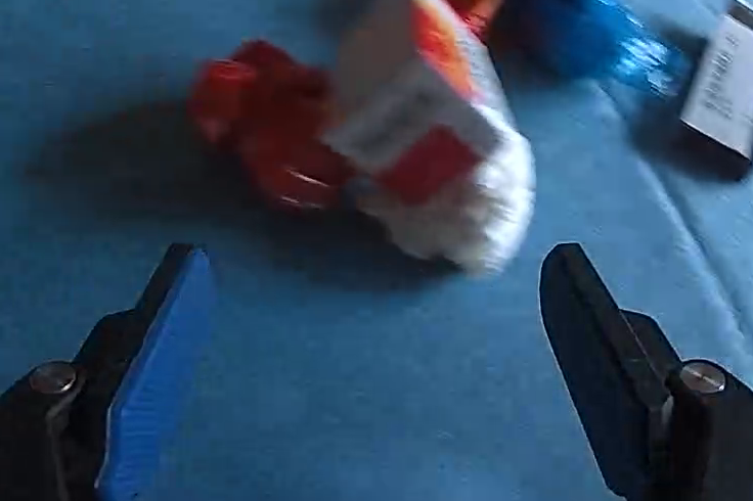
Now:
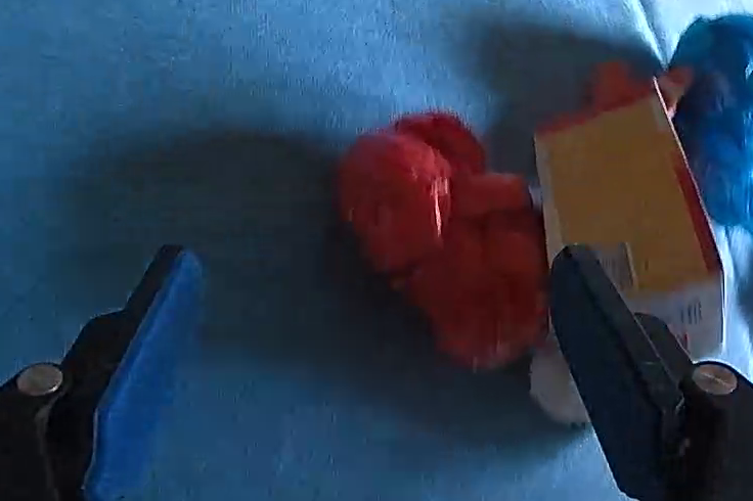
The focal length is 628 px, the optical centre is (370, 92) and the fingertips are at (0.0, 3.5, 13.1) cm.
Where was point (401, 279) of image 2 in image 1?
[263, 177]
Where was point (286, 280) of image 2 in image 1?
[208, 210]
